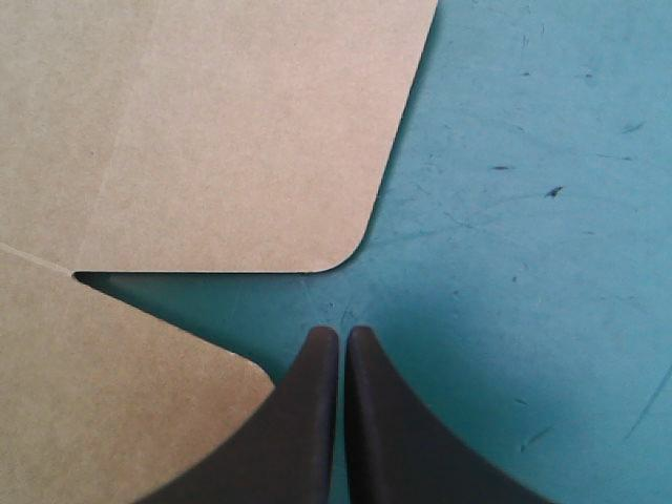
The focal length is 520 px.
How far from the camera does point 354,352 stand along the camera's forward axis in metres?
0.104

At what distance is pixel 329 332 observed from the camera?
0.374ft

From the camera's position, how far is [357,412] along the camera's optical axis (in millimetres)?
86

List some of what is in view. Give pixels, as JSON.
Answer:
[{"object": "box", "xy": [201, 125]}]

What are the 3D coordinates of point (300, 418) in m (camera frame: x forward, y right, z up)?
(0.081, -0.005, -0.030)

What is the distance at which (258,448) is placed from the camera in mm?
72

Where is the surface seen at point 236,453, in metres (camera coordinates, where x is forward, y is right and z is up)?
(0.070, -0.013, -0.030)

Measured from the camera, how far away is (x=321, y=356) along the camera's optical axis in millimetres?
101

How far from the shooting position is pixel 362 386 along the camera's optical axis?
91mm

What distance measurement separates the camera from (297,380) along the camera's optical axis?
92 mm

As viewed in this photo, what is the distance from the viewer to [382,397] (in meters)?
0.087

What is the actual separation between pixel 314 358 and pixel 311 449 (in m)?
0.029
